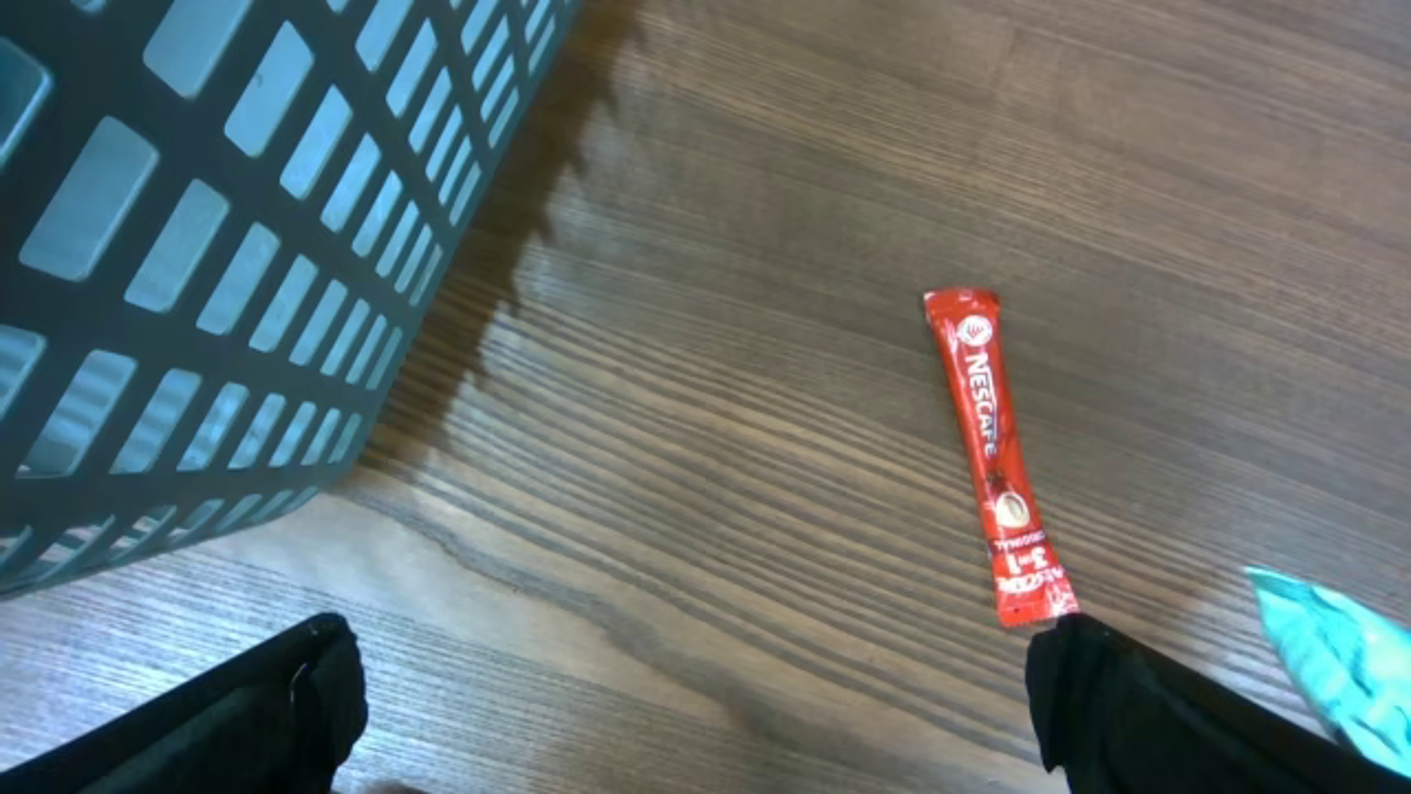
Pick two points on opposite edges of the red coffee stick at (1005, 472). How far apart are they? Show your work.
True size ≈ 15.2 cm
Edges: (962, 289), (1040, 617)
Size in the image = √((1040 - 962)² + (617 - 289)²) = 337 px
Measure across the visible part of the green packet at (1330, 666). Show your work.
True size ≈ 5.2 cm
Edges: (1310, 705), (1363, 608)
Size in the image = √((1363 - 1310)² + (705 - 608)²) = 111 px
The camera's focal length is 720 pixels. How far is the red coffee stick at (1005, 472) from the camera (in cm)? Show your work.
Depth = focal length × true size / size in the image = 720 × 15.2 / 337 = 32.5 cm
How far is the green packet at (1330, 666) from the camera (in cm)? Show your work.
Depth = focal length × true size / size in the image = 720 × 5.2 / 111 = 33.7 cm
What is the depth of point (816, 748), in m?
0.309
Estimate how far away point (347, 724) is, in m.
0.094
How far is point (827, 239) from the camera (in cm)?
34.1
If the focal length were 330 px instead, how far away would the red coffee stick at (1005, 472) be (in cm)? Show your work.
Depth = focal length × true size / size in the image = 330 × 15.2 / 337 = 14.9 cm
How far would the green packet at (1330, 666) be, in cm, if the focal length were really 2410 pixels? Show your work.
Depth = focal length × true size / size in the image = 2410 × 5.2 / 111 = 112.9 cm
